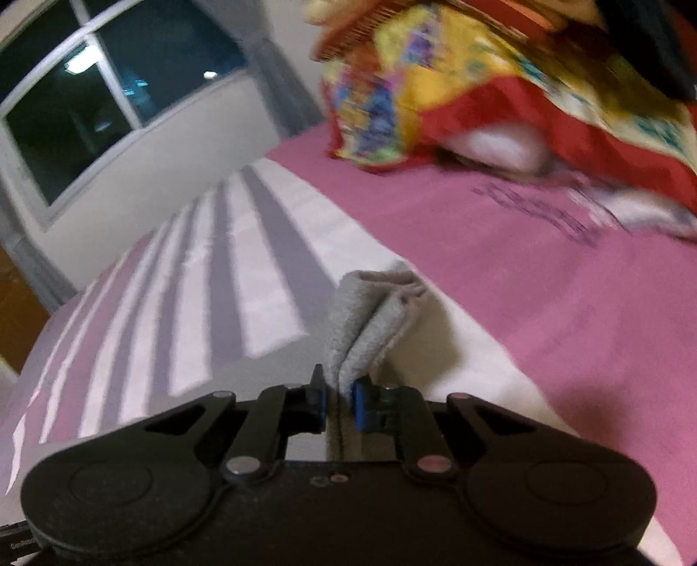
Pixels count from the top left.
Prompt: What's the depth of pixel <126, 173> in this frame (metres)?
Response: 1.485 metres

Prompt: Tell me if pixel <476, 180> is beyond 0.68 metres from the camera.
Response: no

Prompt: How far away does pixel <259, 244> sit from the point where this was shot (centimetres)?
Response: 45.3 centimetres

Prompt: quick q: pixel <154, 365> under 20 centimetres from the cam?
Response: no

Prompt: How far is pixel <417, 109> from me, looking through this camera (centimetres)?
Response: 35.2 centimetres

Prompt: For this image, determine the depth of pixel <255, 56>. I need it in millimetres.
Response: 1387 millimetres

